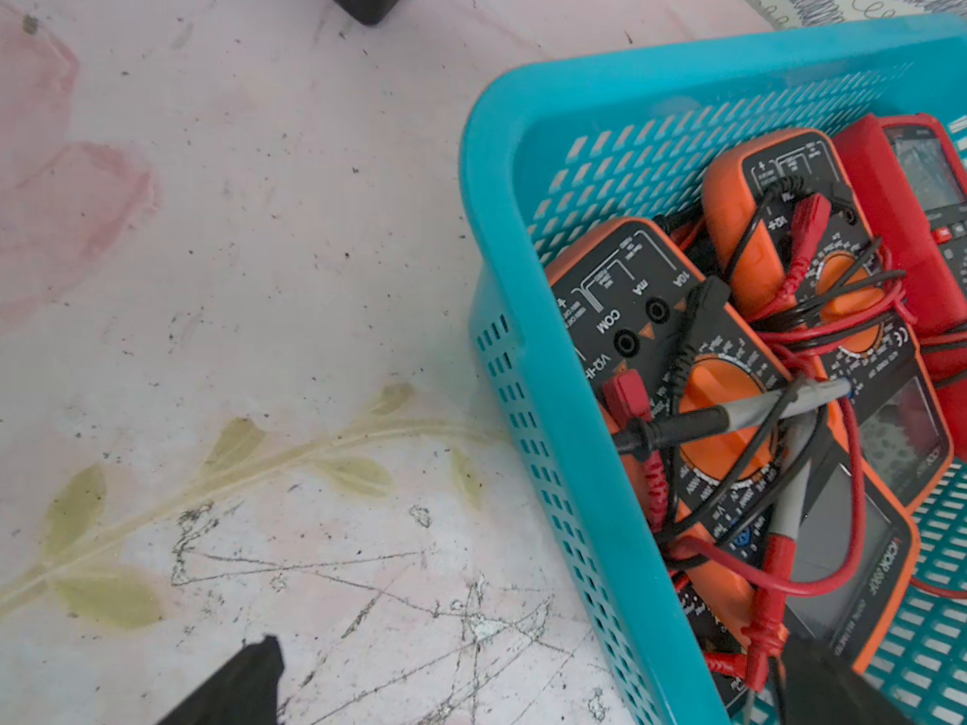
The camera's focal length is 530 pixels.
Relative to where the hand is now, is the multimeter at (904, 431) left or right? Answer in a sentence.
The lateral correction needed for the multimeter at (904, 431) is to the right.
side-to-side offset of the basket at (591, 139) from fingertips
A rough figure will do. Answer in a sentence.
To be in line with the basket, the fingertips should slide 2 centimetres right.
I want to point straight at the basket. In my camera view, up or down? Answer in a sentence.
In the wrist camera image, pointing straight at the basket requires the gripper to move up.
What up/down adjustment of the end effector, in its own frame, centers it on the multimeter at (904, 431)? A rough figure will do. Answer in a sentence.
The gripper's vertical error to the multimeter at (904, 431), expressed in its own frame, is 5 centimetres down.
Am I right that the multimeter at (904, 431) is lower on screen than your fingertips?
No.
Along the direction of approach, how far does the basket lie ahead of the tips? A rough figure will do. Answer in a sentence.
In the pointing direction, the distance still to close between the jaws and the basket is 11 centimetres.
